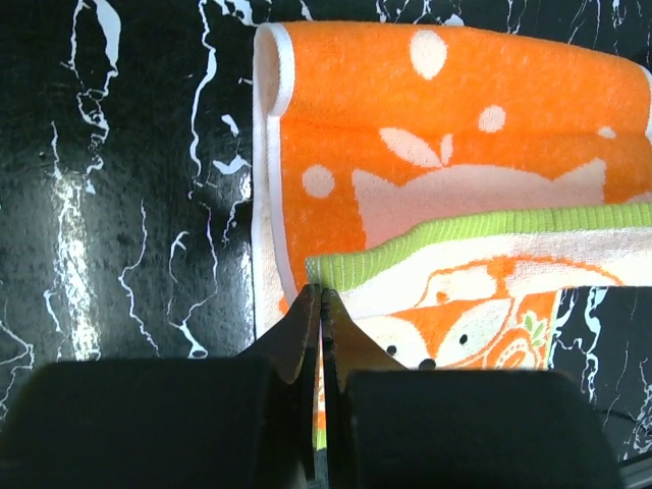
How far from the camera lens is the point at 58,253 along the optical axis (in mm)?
188

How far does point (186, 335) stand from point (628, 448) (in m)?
0.481

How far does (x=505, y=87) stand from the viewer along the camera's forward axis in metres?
0.231

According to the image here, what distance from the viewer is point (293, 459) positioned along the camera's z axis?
0.213ft

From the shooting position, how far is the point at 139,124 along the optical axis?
18.7cm

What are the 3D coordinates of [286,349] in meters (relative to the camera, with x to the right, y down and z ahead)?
(-0.009, 0.022, 0.085)

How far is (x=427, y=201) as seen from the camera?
0.232 m

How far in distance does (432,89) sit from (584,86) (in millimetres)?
103

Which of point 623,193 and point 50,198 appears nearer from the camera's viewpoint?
point 50,198

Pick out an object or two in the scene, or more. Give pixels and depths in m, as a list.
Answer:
- orange fox towel (458, 153): 0.239 m

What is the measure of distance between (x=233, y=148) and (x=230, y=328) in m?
0.101

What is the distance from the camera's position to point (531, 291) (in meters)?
0.214

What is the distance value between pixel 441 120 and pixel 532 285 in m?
0.105

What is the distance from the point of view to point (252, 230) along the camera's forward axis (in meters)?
0.218

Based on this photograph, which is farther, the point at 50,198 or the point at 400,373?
the point at 50,198

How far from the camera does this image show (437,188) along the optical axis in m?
0.235

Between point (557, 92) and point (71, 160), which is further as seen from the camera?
point (557, 92)

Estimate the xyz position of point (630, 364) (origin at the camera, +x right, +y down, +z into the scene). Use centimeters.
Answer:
(29.7, 11.4, 38.6)
